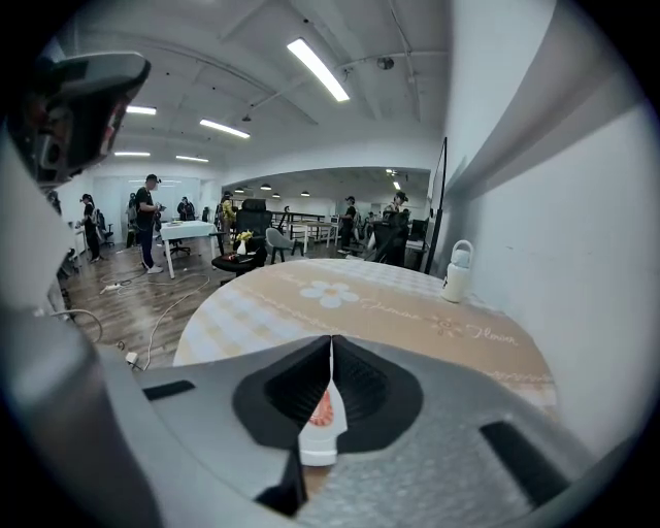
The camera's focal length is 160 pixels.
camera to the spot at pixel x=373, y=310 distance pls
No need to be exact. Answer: 0.4 m.
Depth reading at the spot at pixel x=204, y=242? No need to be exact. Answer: 4.1 m.
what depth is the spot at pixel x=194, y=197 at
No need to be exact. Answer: 5.1 m.
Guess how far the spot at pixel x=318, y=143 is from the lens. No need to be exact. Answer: 3.4 m.
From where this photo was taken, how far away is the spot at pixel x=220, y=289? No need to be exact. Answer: 0.4 m.
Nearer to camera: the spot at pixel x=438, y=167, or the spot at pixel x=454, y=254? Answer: The spot at pixel x=454, y=254.
